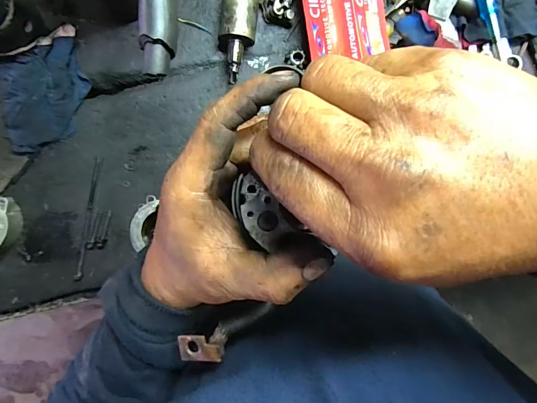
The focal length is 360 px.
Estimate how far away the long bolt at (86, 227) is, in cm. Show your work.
Opposite edges: (98, 158), (77, 281)
Physical span ≈ 17.1 cm
Span in pixels = √((98 - 77)² + (281 - 158)²) = 125 px
Distance from the camera = focal length · physical span / span in pixels = 360 · 17.1 / 125 = 49.2 cm
